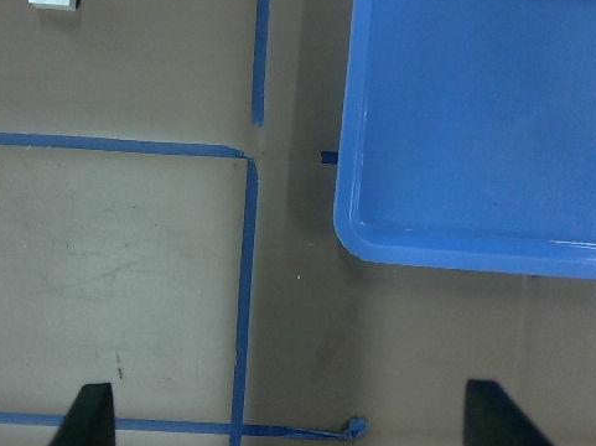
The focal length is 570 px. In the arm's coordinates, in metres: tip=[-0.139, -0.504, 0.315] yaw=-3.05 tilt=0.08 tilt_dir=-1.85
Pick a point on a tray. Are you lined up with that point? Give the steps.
Tray: pixel (504, 93)
Going straight down, the gripper lands at: (255, 234)
Offset right in the picture ≈ 0.208 m
Offset up in the picture ≈ 0.111 m
Picture right, in the arm's axes = (cos(yaw), sin(yaw)) = (cos(-3.05), sin(-3.05)) = (-0.996, -0.091)
Picture up, in the arm's axes = (-sin(yaw), cos(yaw)) = (0.091, -0.996)
Move = offset right * picture right + offset up * picture up = 0.208 * (-0.996, -0.091) + 0.111 * (0.091, -0.996) = (-0.197, -0.129) m
Goal = tip + move = (-0.139, -0.504) + (-0.197, -0.129) = (-0.336, -0.633) m
Distance to move = sqrt((-0.197)^2 + (-0.129)^2) = 0.235 m
Lined up (within 0.02 m)? 0.235 >= 0.02, so no
